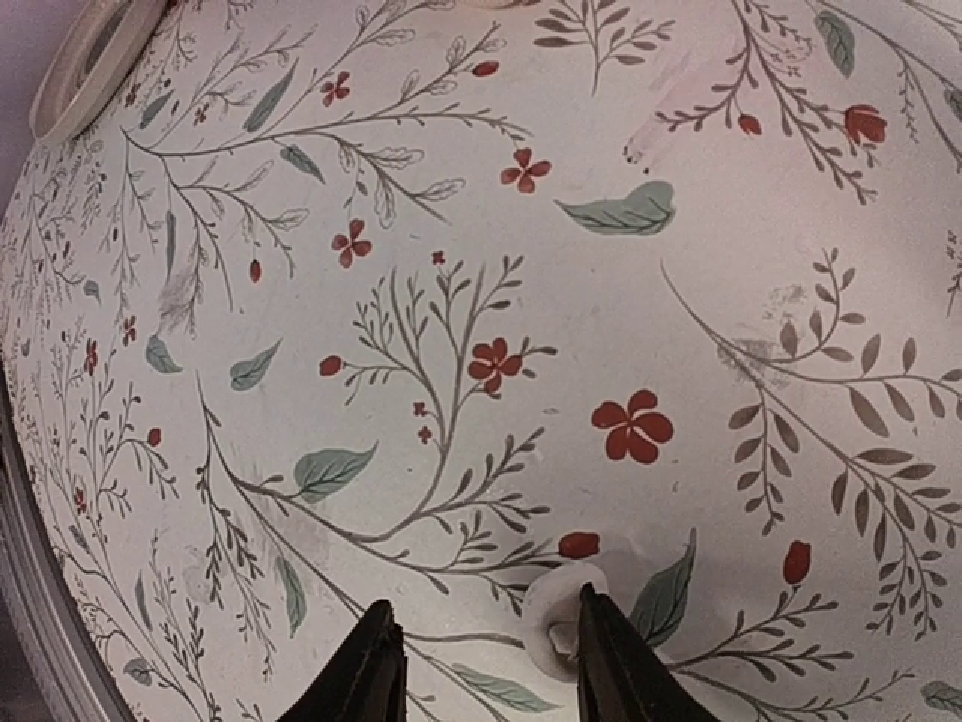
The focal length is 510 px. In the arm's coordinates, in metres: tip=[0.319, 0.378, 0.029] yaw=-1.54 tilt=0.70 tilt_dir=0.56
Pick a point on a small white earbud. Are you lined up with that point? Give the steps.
Small white earbud: pixel (556, 614)
Going straight down, the gripper lands at: (523, 592)
Offset right in the image: about 0.009 m
Offset up in the image: about -0.005 m
Image right, in the arm's axes = (cos(yaw), sin(yaw)) = (cos(-1.54), sin(-1.54)) = (0.031, -1.000)
Image up, in the arm's axes = (-sin(yaw), cos(yaw)) = (1.000, 0.031)
Move = offset right * image right + offset up * image up = 0.009 * (0.031, -1.000) + (-0.005) * (1.000, 0.031) = (-0.005, -0.009) m
Goal = tip + move = (0.319, 0.378) + (-0.005, -0.009) = (0.314, 0.369) m
Distance to move = sqrt((-0.005)^2 + (-0.009)^2) = 0.010 m
Lined up (within 0.02 m)? 0.010 < 0.02, so yes
